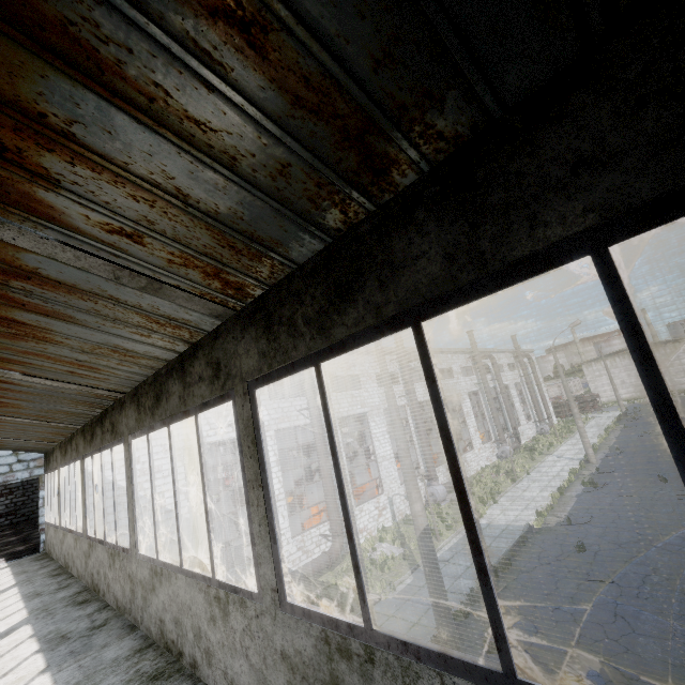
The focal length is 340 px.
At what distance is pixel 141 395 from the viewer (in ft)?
14.1

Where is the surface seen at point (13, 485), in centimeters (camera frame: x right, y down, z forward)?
(-2219, 963, 2309)

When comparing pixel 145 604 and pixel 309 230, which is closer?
pixel 309 230

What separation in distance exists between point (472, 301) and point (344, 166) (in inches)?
32.7

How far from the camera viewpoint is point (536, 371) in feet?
155

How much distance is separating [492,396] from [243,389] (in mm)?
39650

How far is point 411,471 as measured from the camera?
10047 mm

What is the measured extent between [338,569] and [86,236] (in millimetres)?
17182

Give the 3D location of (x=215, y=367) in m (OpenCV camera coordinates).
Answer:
(-1.08, 0.22, 2.93)

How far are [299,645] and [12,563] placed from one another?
12.7 m

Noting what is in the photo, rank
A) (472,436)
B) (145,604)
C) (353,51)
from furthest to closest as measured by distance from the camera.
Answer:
1. (472,436)
2. (145,604)
3. (353,51)

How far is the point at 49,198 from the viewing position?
5.68 feet

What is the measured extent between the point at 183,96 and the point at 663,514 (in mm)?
21365

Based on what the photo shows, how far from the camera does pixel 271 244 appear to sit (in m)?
2.02

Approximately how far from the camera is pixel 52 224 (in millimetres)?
1894

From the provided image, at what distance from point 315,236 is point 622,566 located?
15880 millimetres

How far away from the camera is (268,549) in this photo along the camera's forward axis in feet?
7.70

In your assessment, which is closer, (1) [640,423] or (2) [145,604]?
(2) [145,604]

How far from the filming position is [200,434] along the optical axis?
3168mm

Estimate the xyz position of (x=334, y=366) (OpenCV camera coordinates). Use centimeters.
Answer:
(-51, 153, 2170)

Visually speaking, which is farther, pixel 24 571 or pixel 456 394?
pixel 456 394

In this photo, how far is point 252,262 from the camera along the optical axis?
2.18 m

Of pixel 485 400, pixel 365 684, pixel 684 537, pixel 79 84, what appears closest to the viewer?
pixel 79 84
